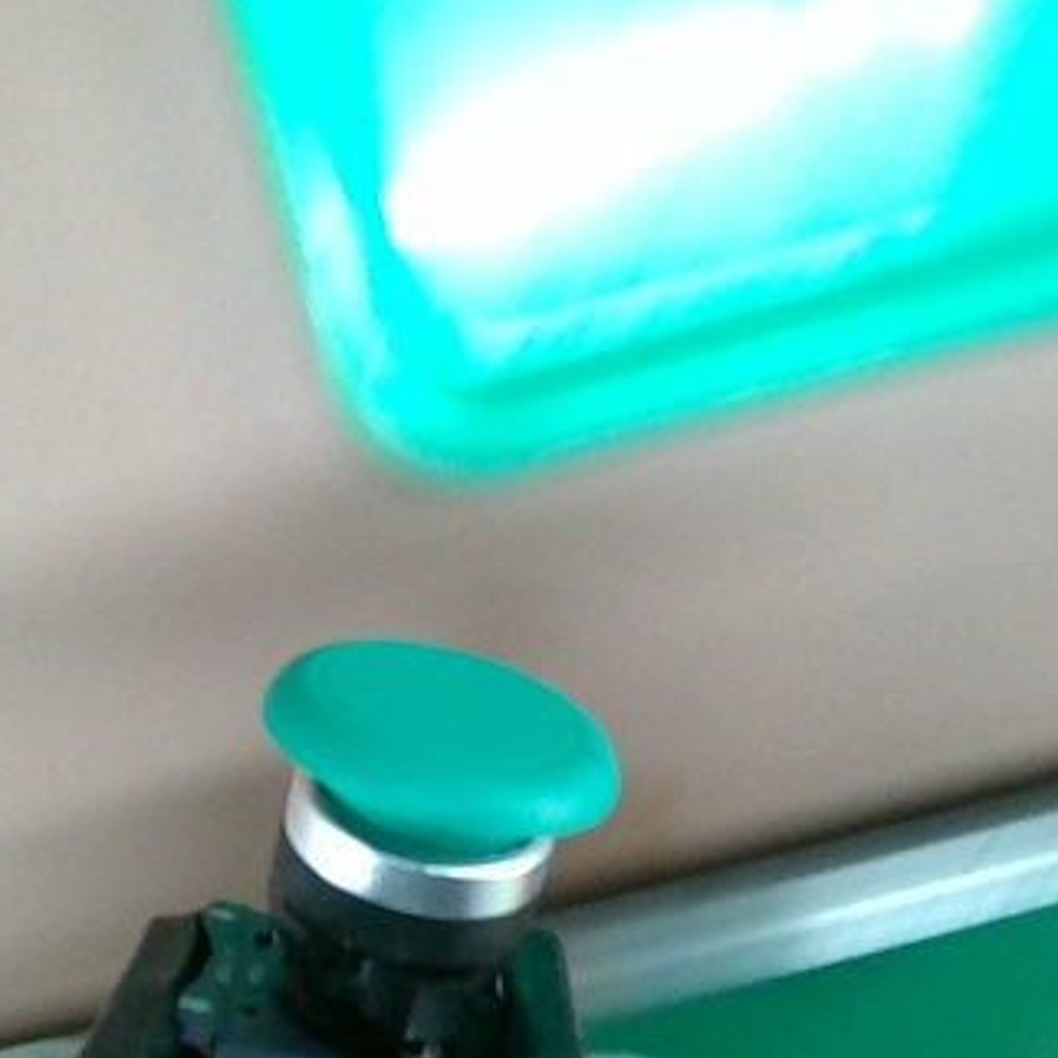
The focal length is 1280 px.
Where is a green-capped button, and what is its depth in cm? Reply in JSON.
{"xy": [448, 757], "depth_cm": 13.8}
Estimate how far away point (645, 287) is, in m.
0.268
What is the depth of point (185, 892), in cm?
29.2
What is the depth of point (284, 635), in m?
0.283
